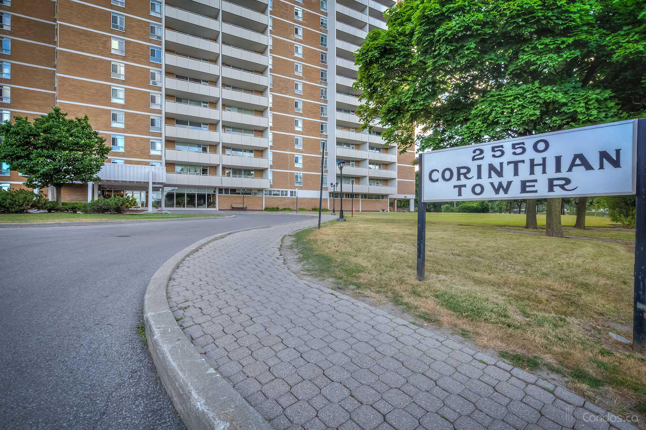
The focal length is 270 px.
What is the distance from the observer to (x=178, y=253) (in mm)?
6395

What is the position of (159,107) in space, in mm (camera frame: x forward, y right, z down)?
(32250, -19225, -12635)

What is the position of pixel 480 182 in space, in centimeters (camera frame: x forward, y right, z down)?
(433, 248, -51)

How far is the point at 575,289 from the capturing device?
4.35 meters

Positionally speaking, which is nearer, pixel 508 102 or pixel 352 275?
pixel 352 275

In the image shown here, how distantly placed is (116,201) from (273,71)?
97.5ft

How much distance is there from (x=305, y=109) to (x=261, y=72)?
817cm

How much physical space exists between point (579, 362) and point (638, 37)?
10.2 meters

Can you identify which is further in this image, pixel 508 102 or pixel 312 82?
pixel 312 82

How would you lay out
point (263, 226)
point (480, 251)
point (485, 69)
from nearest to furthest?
point (480, 251) < point (485, 69) < point (263, 226)

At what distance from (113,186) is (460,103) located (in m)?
33.9

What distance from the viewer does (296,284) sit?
4.48m

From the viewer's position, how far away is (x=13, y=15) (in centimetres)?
3069

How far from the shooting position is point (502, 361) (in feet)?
7.67

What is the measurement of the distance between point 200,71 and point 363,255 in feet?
119

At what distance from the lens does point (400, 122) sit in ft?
43.5

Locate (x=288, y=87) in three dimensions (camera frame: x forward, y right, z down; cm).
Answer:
(4100, -515, -1908)

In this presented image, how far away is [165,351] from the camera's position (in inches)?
89.0

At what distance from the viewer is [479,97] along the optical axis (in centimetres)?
1104

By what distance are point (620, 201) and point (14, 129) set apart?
40095mm

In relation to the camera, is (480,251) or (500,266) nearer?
(500,266)

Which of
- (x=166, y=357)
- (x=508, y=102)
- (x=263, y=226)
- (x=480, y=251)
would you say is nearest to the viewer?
(x=166, y=357)

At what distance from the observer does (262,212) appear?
32.2m
